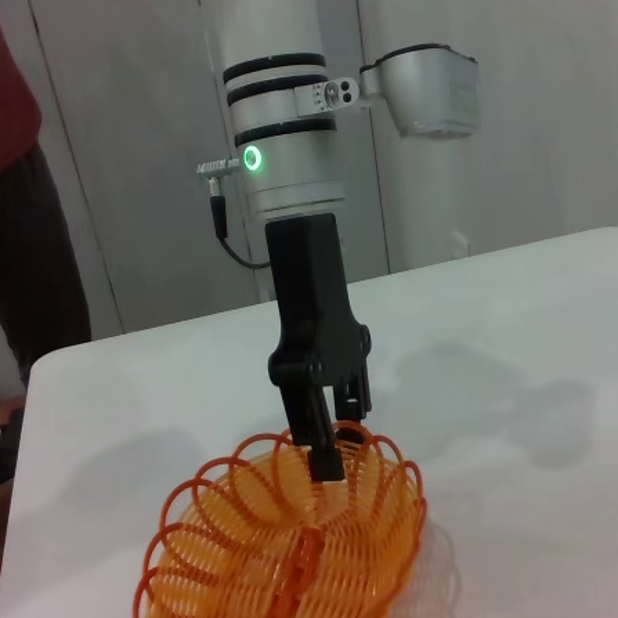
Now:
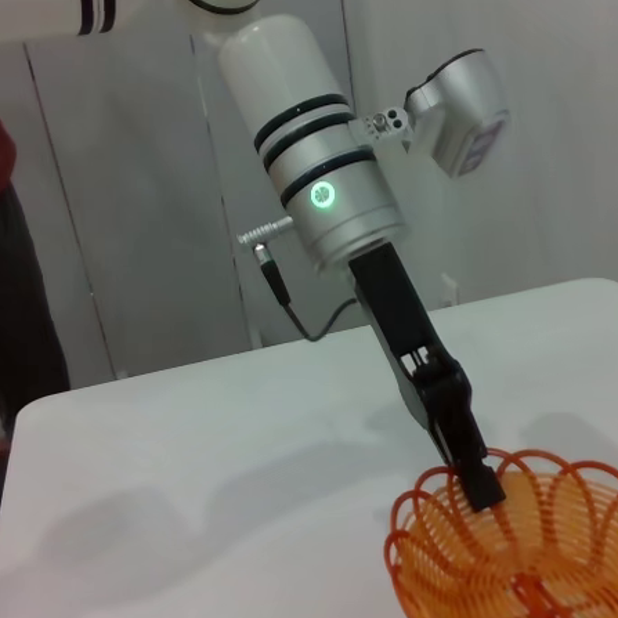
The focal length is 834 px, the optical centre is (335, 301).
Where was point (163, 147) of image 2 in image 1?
[170, 101]
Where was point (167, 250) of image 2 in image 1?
[176, 207]
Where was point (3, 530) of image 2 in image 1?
[22, 479]
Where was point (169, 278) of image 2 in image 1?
[178, 235]
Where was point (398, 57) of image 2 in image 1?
[408, 4]
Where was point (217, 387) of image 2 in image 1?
[231, 339]
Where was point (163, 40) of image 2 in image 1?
out of view
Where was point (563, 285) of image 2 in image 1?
[579, 233]
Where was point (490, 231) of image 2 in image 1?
[502, 182]
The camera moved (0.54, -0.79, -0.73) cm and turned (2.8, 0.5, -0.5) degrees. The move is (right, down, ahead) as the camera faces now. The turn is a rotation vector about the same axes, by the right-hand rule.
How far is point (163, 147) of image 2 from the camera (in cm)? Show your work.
Match in image 1: (170, 101)
Lens distortion: small
With the camera's turn undone = (170, 101) rotated by (-2.8, -0.5, 0.5) degrees = (166, 142)
Parallax in y = 142 - 147 = -5 px, too small to triangulate
Depth by eye: about 185.8 cm
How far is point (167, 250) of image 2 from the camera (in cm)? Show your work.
Match in image 1: (176, 207)
Lens distortion: small
With the camera's turn undone = (176, 207) rotated by (-2.8, -0.5, 0.5) degrees = (170, 247)
Parallax in x = 170 - 167 = 3 px, too small to triangulate
Depth by eye: about 196.0 cm
